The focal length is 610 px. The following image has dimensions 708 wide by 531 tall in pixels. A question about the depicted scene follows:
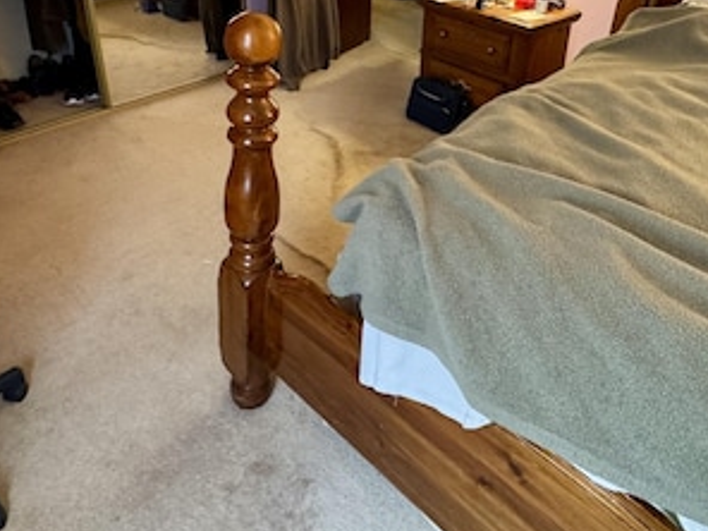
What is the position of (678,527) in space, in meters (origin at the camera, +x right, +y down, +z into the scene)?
(0.41, 0.32, 0.90)

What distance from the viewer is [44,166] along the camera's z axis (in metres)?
2.48

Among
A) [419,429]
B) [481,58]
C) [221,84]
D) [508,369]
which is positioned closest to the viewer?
[508,369]

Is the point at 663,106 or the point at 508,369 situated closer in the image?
the point at 508,369

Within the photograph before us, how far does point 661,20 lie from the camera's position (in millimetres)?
1817

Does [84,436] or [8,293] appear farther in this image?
[8,293]

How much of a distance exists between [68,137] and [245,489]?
195 centimetres

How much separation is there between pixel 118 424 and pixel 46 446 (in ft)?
0.53

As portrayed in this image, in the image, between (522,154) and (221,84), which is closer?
(522,154)

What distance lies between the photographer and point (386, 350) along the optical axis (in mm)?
1073

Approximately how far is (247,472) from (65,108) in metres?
2.20

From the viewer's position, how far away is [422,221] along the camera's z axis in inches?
38.9

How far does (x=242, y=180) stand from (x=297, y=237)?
95cm

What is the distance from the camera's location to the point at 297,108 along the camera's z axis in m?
2.94

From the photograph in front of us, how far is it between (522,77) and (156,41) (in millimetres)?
2050

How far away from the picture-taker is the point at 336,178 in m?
2.45

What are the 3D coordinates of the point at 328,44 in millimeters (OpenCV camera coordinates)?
(-142, -1239, 3222)

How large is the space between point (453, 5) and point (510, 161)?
64.0 inches

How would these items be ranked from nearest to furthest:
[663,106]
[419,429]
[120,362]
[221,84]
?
[419,429]
[663,106]
[120,362]
[221,84]

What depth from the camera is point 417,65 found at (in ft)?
11.3

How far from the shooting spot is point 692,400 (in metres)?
0.78

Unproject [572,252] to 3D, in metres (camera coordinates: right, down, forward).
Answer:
(0.32, -0.03, 0.94)

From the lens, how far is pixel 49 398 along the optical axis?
1.62m
